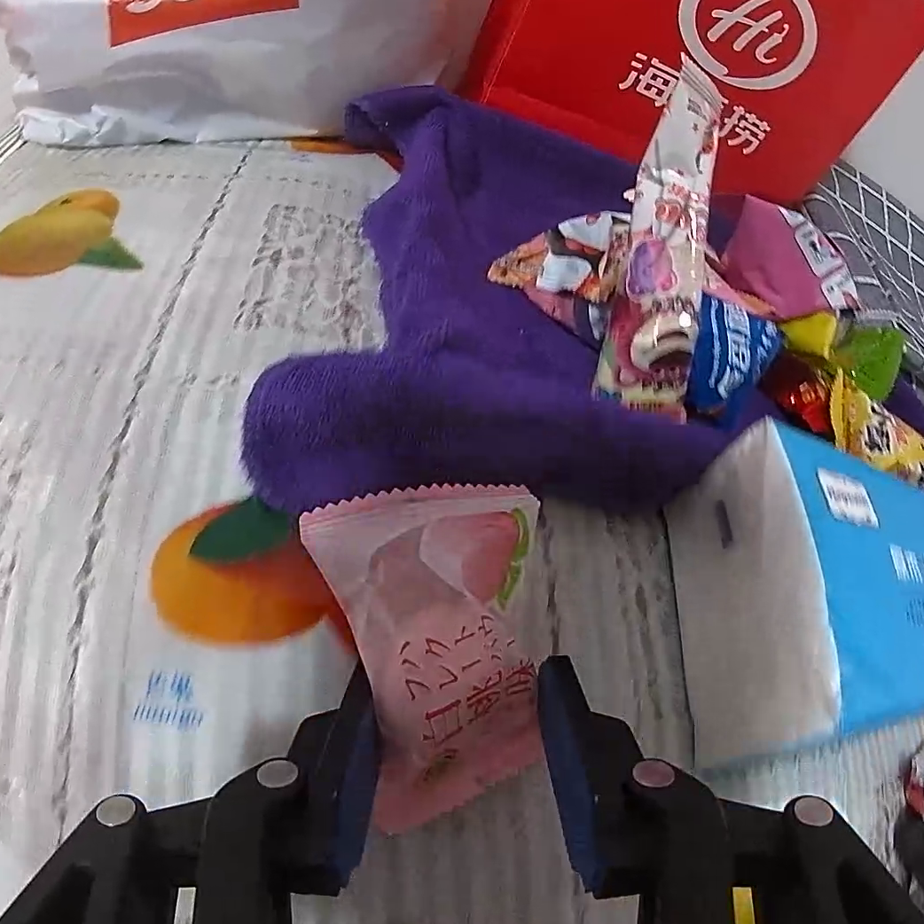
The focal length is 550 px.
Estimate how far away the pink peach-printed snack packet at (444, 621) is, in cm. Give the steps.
True size ~ 6.5 cm
Edges: (411, 489), (487, 788)
Apparent size = sqrt((487 - 411)**2 + (788 - 489)**2) = 309 px
Distance from the camera = focal length * true size / apparent size = 550 * 6.5 / 309 = 11.6 cm
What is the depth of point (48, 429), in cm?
11.8
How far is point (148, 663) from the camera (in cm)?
10.6
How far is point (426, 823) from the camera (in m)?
0.112
